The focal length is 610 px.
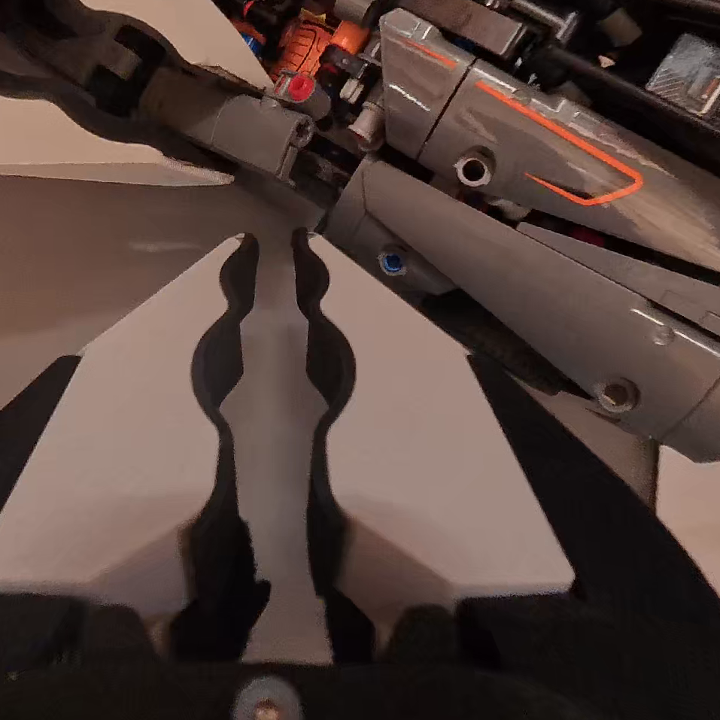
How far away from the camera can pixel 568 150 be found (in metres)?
0.126

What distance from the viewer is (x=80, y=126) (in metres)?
0.126

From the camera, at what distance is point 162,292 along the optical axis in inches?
4.07

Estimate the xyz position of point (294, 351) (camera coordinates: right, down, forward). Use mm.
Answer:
(-25, -4, 206)

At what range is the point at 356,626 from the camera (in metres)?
0.205

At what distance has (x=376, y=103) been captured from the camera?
0.470ft

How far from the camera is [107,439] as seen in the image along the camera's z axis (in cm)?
7.7

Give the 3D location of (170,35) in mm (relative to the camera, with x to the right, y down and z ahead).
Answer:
(-43, -73, 123)

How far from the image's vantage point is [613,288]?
5.20 inches

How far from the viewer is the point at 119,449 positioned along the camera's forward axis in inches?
2.98

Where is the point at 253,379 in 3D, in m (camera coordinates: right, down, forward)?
(-0.040, 0.005, 0.207)

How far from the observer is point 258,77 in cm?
14.1
